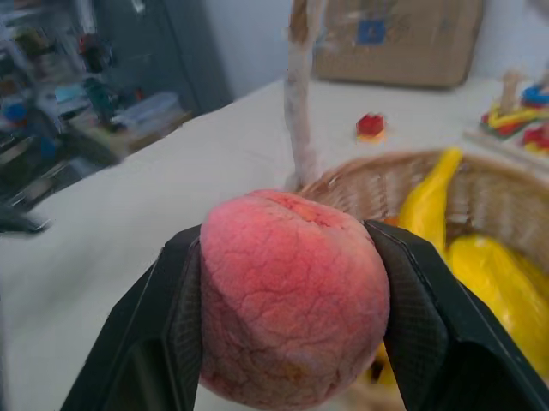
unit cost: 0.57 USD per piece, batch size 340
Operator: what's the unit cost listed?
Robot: The unit cost is 0.57 USD per piece.
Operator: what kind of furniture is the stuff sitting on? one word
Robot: Table
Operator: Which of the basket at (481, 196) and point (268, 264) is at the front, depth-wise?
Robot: point (268, 264)
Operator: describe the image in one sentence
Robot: A gripper is holding a pinkish-red, wrinkled peach-like fruit over a white table, with a wicker basket of yellow items and a cardboard box behind it.
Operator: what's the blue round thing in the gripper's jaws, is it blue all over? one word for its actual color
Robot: Pink
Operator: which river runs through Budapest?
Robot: The Danube runs through Budapest.
